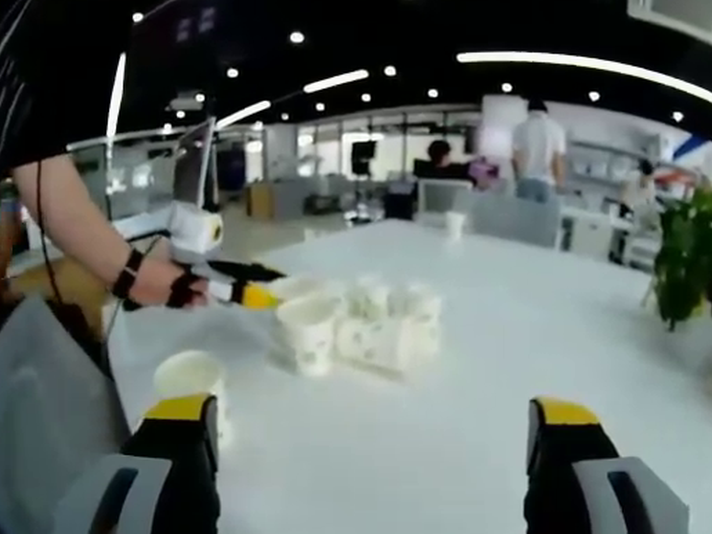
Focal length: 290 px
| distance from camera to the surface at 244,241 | 4.092 m. |
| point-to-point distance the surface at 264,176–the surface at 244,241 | 2.105 m. |
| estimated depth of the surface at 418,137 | 5.579 m. |
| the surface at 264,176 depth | 5.587 m. |
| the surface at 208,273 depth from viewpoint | 0.359 m. |
